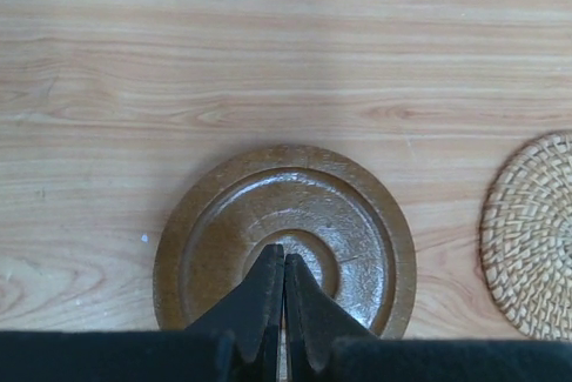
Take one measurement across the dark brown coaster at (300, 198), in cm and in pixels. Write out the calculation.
Real size ≈ 10.4 cm
Edge pixels: (163, 234), (413, 243)
Apparent size = sqrt((413 - 163)^2 + (243 - 234)^2) = 250 px
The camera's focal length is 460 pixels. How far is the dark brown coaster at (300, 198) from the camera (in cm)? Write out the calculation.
Distance from the camera = focal length * real size / apparent size = 460 * 10.4 / 250 = 19.1 cm
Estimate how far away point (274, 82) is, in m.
0.193
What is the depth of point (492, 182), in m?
0.217
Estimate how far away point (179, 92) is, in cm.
18.3
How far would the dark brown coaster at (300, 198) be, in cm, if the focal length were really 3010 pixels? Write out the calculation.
Distance from the camera = focal length * real size / apparent size = 3010 * 10.4 / 250 = 125.2 cm
